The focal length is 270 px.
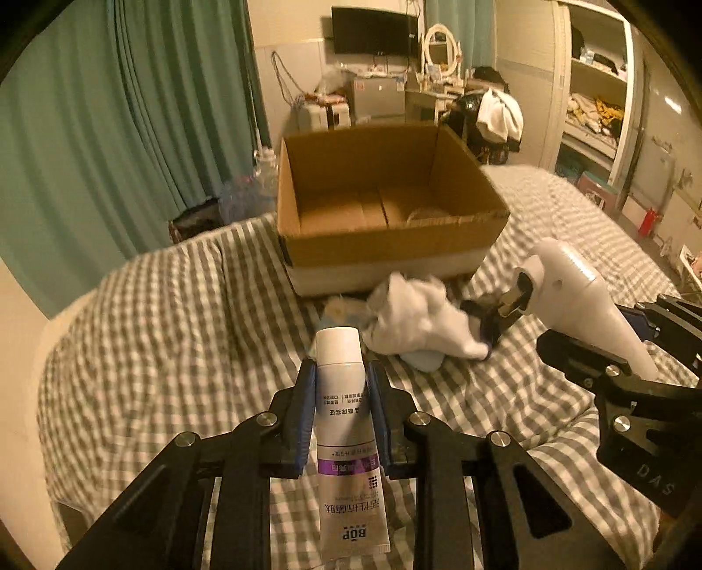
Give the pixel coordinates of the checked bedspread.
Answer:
(176,342)

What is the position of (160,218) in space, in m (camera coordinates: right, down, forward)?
(-1.115, -0.508, 1.340)

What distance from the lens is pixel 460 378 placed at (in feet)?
0.743

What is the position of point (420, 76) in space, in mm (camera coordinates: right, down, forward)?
(590, -1664, 1428)

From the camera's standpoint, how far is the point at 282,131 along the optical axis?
162.1 cm

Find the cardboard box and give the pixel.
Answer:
(377, 211)

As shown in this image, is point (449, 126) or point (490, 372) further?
point (449, 126)

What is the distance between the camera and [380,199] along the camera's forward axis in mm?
338

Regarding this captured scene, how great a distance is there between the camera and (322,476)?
92mm

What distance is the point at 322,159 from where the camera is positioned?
30.2 cm

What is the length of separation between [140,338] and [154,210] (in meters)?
1.481

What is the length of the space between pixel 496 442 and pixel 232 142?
204.1 centimetres

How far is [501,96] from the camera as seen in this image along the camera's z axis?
83.4cm

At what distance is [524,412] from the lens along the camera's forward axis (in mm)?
185

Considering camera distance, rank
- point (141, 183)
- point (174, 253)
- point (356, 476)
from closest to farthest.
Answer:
1. point (356, 476)
2. point (174, 253)
3. point (141, 183)

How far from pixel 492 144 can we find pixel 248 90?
1561 millimetres

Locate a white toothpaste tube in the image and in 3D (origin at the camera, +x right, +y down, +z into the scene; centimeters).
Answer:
(347, 421), at (0.2, 4.6, 9.6)

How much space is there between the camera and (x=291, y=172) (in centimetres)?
30.5

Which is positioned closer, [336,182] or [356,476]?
[356,476]

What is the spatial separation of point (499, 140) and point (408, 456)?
136.7 centimetres
